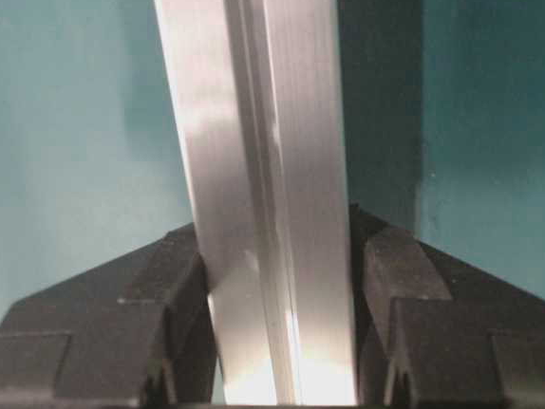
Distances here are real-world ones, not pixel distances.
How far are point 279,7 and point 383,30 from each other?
5.5 cm

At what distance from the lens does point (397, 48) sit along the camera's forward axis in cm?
15.5

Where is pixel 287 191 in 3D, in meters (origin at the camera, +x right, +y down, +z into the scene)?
(0.003, -0.003, 0.117)

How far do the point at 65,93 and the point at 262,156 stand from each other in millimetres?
75

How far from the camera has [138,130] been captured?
0.171m

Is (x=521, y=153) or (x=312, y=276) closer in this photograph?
(x=312, y=276)

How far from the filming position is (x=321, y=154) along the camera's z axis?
0.375 feet

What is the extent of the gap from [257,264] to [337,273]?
1.6 cm

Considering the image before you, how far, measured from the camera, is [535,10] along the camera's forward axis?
0.489 feet

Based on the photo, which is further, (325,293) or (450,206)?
(450,206)

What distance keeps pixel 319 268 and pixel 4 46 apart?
0.344 feet

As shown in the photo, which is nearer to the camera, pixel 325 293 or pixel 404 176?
pixel 325 293

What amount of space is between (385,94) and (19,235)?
0.116 m

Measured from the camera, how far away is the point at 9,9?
0.159m

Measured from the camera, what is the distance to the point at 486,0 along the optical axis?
0.148 meters

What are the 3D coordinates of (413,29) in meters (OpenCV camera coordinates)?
(0.035, -0.043, 0.152)

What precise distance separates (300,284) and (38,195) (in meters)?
0.095

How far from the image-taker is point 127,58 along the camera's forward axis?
163 millimetres

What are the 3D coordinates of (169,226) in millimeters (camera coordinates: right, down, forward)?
(-31, 6, 182)

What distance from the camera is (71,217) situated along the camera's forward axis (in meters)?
0.183

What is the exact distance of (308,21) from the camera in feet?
0.351
